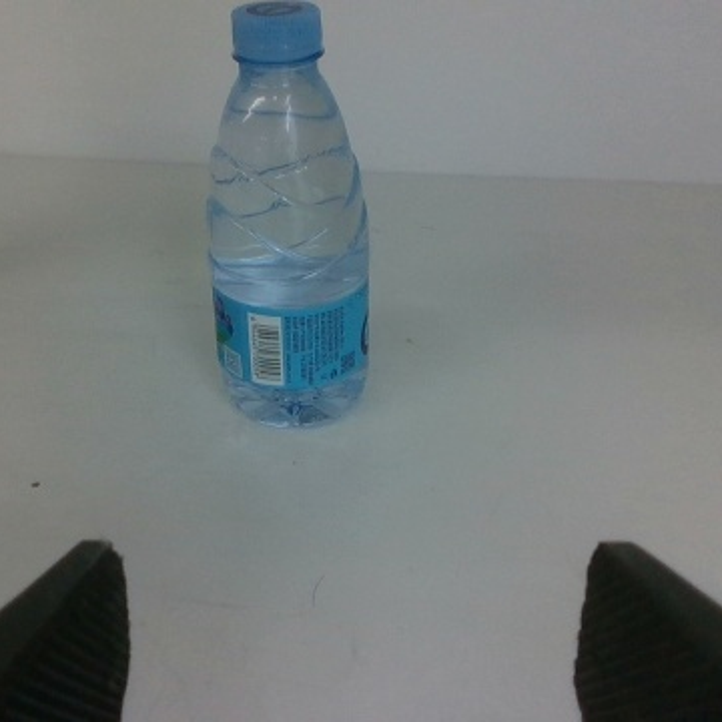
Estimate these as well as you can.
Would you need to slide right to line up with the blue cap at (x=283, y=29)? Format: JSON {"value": false}
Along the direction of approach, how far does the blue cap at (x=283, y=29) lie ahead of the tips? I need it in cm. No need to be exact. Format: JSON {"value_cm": 23}
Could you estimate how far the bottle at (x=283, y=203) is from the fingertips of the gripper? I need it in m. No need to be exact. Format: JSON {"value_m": 0.23}
